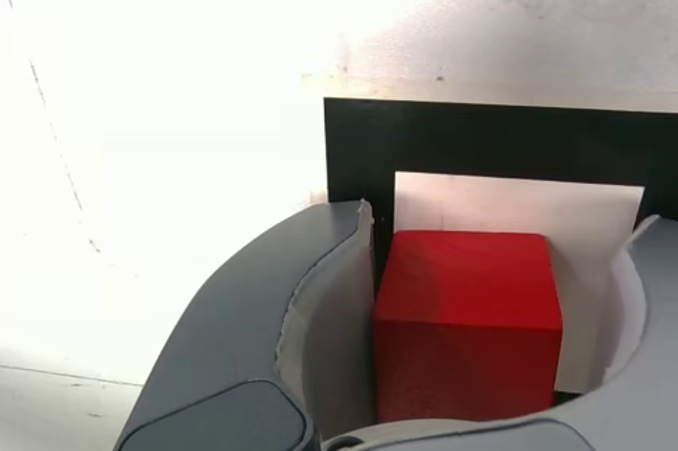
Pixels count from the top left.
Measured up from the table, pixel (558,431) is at 9 cm.
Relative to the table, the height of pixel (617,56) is 0 cm.
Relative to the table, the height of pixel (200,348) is 7 cm.
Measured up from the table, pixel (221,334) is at 7 cm.
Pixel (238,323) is 7 cm above the table.
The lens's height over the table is 13 cm.
